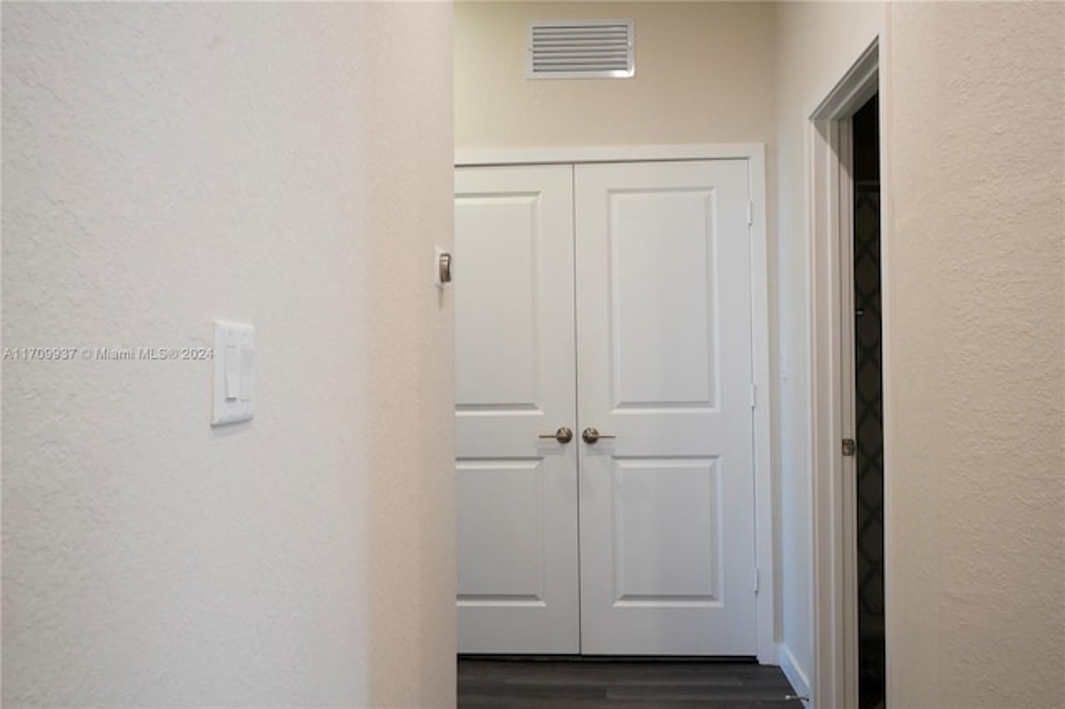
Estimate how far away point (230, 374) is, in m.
0.62
